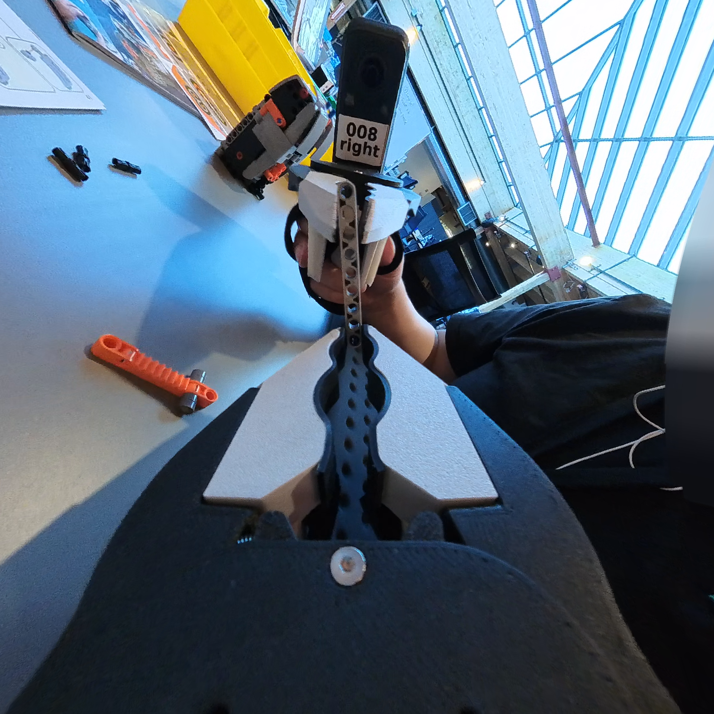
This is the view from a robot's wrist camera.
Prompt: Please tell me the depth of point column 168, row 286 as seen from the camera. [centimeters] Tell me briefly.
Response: From where the picture was taken, point column 168, row 286 is about 17.4 centimeters away.

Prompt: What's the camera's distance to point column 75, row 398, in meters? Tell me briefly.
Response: Measured from the camera, point column 75, row 398 is 0.112 meters away.

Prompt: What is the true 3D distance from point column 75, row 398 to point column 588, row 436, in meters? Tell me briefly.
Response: Measured in 3D, the distance from point column 75, row 398 to point column 588, row 436 is 0.362 meters.

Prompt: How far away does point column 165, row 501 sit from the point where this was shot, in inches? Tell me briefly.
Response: Point column 165, row 501 lies at roughly 2.5 inches from the camera.

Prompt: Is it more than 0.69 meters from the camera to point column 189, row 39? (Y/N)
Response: N

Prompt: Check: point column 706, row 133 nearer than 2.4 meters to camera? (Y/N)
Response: N

